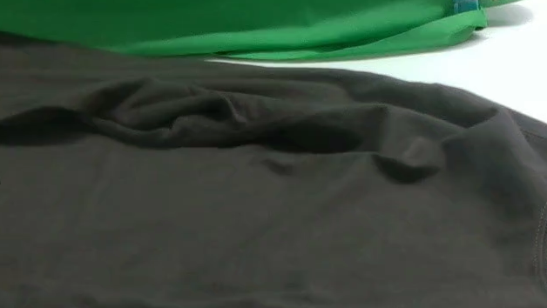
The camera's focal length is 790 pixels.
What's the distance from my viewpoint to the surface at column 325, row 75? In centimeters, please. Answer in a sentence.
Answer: The surface at column 325, row 75 sits 57 cm from the camera.
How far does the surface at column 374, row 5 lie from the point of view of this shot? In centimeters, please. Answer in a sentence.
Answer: The distance from the camera to the surface at column 374, row 5 is 65 cm.
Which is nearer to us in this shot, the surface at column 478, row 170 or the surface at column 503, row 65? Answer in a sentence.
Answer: Weighing the surface at column 478, row 170 against the surface at column 503, row 65 for camera distance, the nearer is the surface at column 478, row 170.
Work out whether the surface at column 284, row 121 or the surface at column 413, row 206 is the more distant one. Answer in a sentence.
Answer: Ranking the surface at column 284, row 121 and the surface at column 413, row 206 by depth, the farther comes out as the surface at column 284, row 121.
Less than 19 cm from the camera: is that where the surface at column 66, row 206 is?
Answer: No.
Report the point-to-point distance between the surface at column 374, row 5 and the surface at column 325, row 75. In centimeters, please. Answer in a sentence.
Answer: The surface at column 374, row 5 and the surface at column 325, row 75 sit about 12 cm from each other.
